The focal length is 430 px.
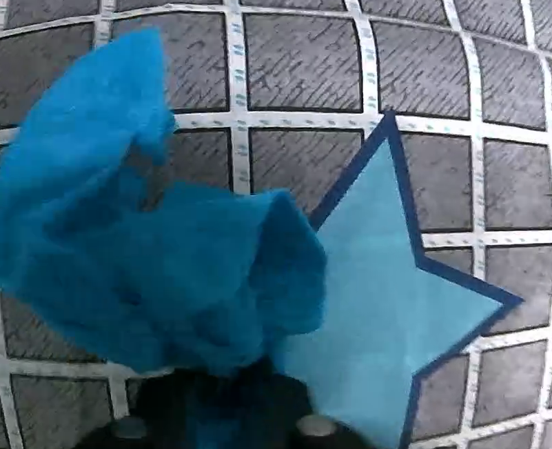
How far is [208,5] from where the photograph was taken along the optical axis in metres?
0.12

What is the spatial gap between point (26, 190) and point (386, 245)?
0.340ft

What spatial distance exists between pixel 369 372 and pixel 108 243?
0.10 m

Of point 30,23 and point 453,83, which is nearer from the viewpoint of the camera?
point 30,23

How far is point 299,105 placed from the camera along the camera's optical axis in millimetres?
127

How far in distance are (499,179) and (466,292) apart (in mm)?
42

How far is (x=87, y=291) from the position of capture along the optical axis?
7.3 centimetres

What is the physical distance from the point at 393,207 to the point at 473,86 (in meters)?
0.06

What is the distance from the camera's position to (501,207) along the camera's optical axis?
5.42 inches

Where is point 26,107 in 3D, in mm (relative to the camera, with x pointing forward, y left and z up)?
(115, 78, 38)

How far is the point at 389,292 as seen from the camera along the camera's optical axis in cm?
13.2

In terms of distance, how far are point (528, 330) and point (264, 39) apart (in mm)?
142

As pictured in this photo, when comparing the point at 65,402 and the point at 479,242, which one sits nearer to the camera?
the point at 65,402

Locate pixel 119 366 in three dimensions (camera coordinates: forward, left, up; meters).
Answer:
(0.120, 0.048, -0.044)

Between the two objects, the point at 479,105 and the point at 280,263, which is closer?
the point at 280,263

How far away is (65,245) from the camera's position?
0.222ft

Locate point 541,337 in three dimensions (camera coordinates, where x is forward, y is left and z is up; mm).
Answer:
(141, -108, -43)

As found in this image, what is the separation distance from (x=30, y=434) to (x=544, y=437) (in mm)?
208

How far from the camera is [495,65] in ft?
0.45

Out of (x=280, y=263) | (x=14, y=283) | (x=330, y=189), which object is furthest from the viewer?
(x=330, y=189)

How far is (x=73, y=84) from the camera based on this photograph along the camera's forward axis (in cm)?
7.5

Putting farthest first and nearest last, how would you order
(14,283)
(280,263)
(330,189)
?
1. (330,189)
2. (280,263)
3. (14,283)

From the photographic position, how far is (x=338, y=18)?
0.13m
